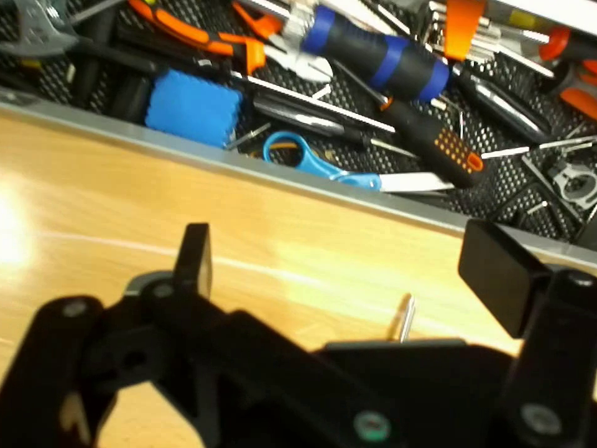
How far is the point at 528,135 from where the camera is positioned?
0.427 meters

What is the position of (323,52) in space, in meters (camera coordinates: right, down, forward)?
(0.019, -0.135, 0.362)

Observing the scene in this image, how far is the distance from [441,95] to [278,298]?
23.0 cm

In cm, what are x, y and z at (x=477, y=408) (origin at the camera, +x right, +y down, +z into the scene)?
(3.0, 3.1, 7.8)

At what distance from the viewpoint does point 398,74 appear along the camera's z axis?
14.92 inches

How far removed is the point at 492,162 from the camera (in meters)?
0.442

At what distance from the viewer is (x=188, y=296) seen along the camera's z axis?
0.337ft

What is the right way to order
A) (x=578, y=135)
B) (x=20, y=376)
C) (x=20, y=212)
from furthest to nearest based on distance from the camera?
(x=578, y=135) → (x=20, y=212) → (x=20, y=376)

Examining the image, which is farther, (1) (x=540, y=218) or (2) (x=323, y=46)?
(1) (x=540, y=218)

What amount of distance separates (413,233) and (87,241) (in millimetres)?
252

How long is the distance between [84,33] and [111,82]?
0.039m

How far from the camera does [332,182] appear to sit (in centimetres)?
37.3

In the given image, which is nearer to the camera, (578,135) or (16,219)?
(16,219)

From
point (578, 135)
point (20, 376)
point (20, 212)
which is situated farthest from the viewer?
point (578, 135)

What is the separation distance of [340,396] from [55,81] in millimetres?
371

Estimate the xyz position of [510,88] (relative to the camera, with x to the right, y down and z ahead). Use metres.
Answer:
(0.186, -0.120, 0.414)

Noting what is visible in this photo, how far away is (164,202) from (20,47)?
159 mm

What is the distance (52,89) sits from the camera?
1.158 ft

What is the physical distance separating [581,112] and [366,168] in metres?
0.194

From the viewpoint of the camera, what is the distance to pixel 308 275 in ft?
1.205

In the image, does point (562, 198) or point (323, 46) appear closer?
point (323, 46)

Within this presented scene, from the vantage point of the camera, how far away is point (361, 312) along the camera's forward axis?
381 millimetres

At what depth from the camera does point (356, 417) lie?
67mm
